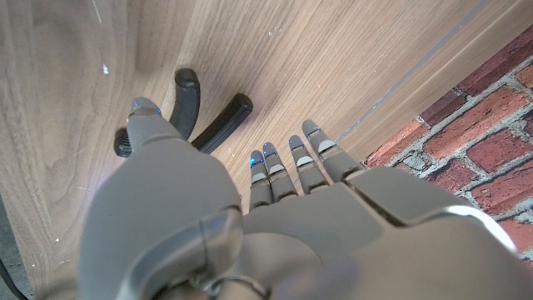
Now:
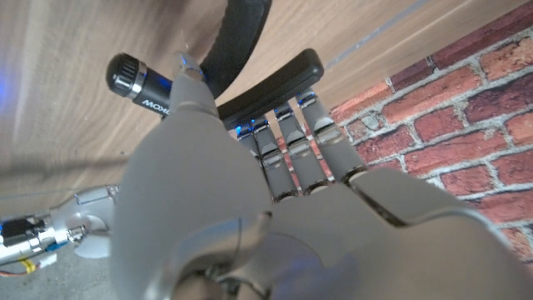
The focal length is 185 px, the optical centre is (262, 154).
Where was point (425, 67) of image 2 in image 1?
[455, 98]
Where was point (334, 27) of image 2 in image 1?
[347, 104]
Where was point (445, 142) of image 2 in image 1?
[519, 168]
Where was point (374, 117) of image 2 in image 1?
[417, 157]
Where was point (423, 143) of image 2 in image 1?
[489, 174]
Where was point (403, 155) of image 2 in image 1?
[469, 191]
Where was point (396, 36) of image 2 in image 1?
[410, 88]
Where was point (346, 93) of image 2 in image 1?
[377, 141]
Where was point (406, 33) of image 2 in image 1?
[419, 83]
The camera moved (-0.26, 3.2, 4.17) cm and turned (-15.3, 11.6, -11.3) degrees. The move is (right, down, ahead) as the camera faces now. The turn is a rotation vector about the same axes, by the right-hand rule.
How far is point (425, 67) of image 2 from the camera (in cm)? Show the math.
In image 1: (455, 98)
Lens distortion: small, but non-square pixels can throw off triangulation
Estimated depth ≈ 47.6 cm
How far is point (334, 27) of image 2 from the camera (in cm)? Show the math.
In image 1: (347, 104)
Lens distortion: small, but non-square pixels can throw off triangulation
Estimated depth ≈ 27.4 cm
